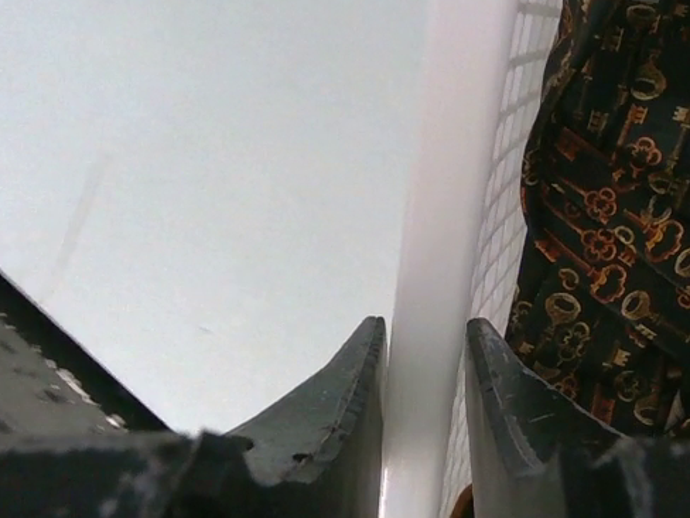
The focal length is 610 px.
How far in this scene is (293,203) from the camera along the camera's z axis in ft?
0.756

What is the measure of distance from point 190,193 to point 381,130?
0.076m

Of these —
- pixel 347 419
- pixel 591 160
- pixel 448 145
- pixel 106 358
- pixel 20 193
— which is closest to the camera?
pixel 347 419

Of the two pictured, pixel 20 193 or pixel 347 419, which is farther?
pixel 20 193

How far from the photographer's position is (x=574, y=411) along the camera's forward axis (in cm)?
8.4

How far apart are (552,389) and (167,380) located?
212 millimetres

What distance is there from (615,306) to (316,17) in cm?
14.1

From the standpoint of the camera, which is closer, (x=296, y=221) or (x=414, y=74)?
(x=414, y=74)

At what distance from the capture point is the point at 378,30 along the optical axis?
0.201 meters

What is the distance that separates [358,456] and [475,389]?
2.5 centimetres

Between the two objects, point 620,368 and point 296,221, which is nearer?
point 620,368

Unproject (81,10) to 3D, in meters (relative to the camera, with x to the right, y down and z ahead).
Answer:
(-0.088, -0.084, 0.218)

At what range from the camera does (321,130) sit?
0.715 ft

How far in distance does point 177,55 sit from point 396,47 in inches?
2.99

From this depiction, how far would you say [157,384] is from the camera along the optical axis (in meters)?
0.274

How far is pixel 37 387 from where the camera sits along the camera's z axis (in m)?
0.283

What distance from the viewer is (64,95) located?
0.758 feet

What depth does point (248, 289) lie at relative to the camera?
248 mm

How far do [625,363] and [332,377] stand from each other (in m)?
0.146

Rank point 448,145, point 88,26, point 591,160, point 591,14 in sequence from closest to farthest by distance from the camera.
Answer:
point 448,145
point 591,14
point 591,160
point 88,26

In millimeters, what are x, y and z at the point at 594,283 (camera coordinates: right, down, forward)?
(87, 9, 202)

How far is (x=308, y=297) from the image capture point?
0.244m

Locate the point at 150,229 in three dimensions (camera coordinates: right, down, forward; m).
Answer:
(-0.074, -0.011, 0.246)
